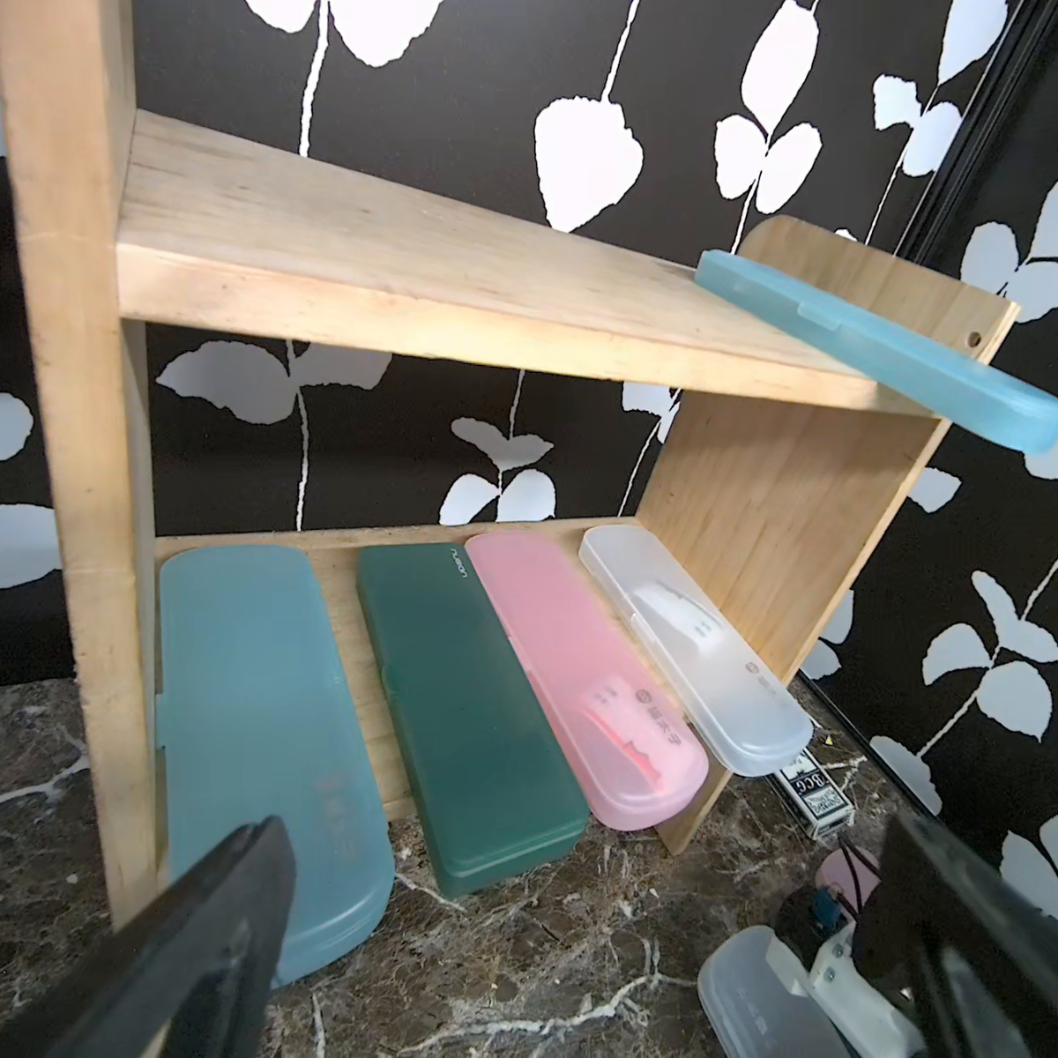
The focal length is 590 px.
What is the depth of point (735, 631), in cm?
43.6
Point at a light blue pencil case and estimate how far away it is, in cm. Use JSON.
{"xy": [965, 391], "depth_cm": 25.7}
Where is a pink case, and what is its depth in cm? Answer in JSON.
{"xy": [624, 736], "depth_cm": 32.2}
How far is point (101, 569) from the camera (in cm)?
15.3
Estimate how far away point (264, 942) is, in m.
0.084
